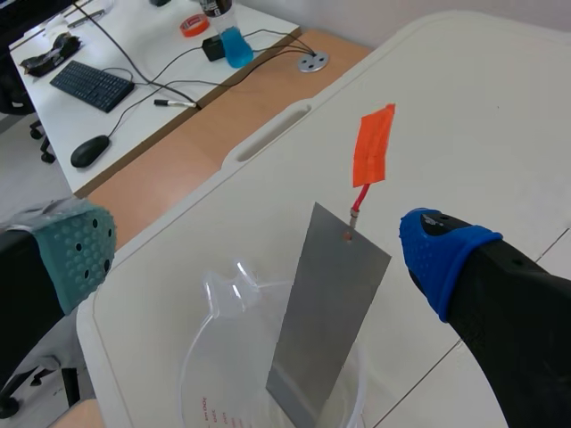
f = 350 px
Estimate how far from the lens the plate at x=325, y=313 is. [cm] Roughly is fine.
17
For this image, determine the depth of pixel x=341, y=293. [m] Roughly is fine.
0.16
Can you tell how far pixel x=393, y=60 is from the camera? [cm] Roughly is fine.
40
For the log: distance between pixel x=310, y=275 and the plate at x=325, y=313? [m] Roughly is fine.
0.02
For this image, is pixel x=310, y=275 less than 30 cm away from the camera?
Yep
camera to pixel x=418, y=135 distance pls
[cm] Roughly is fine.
33
